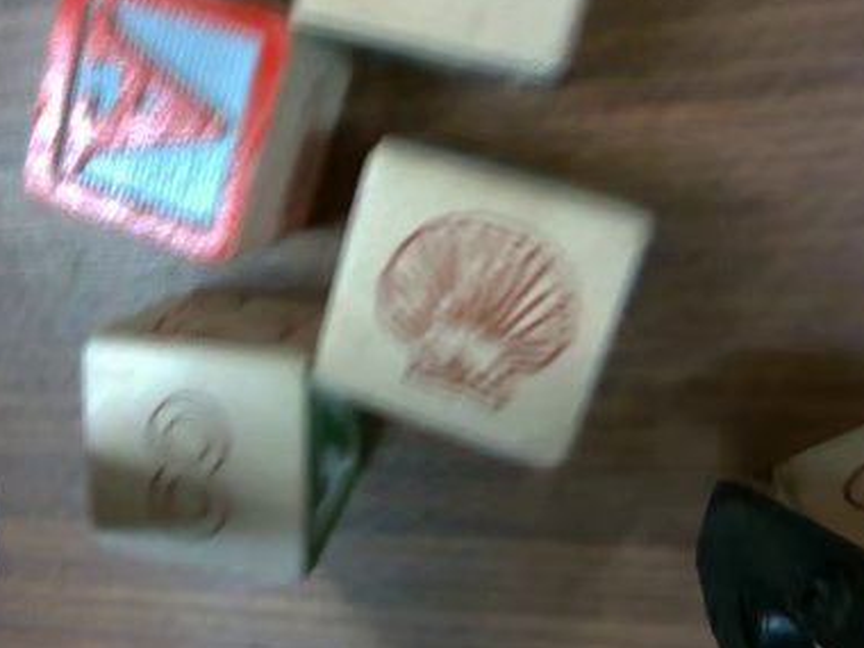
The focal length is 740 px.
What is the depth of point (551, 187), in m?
0.08
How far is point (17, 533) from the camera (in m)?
0.14
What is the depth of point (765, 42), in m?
0.10
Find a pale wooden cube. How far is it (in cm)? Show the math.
Pixel: (492, 255)
Edges: (343, 256), (609, 345)
Span in the image = sqrt((609 - 343)^2 + (345 - 256)^2) = 280 px
True span: about 3.0 cm
Depth = focal length * true span / span in the image = 740 * 3.0 / 280 = 7.9 cm
